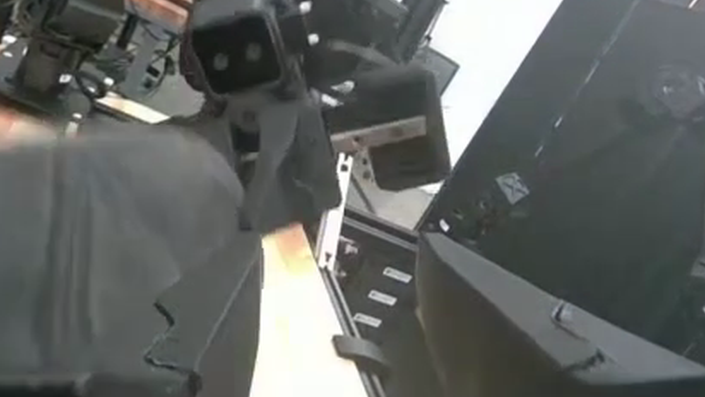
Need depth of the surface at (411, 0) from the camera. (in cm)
The depth of the surface at (411, 0) is 65.5 cm.
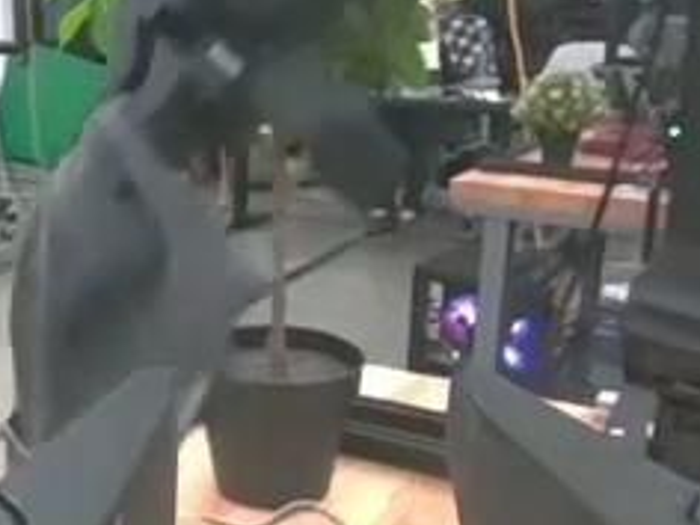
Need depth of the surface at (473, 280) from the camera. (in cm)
The depth of the surface at (473, 280) is 259.5 cm.
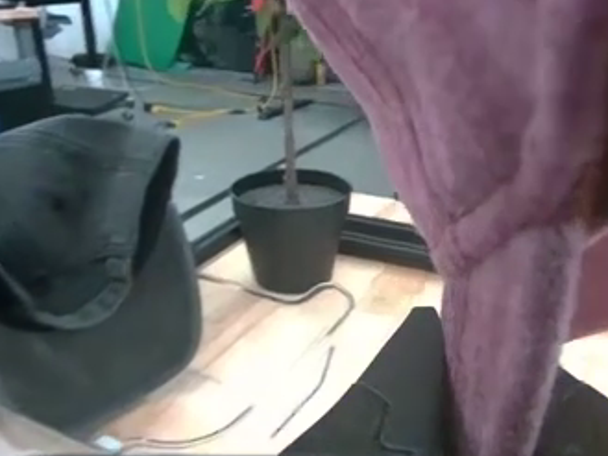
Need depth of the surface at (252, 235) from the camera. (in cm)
The depth of the surface at (252, 235) is 58.7 cm.
